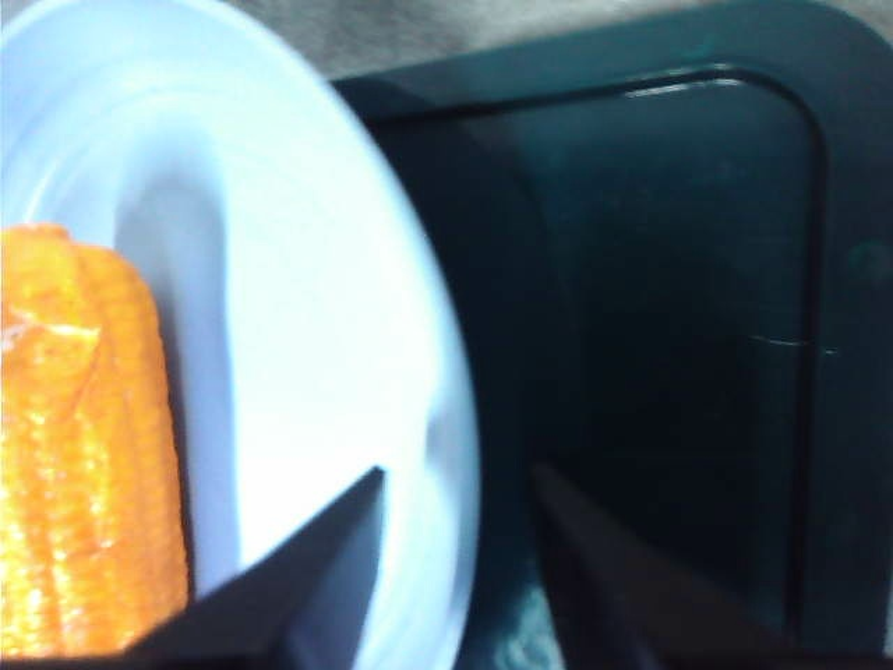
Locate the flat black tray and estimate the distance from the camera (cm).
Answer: <670, 279>, 11.2 centimeters
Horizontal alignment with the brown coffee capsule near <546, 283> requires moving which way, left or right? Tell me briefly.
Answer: I can't find the brown coffee capsule in this picture.
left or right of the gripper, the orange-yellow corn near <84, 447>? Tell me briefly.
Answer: Hmm, left.
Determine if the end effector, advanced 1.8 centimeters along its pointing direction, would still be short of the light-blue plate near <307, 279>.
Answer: yes
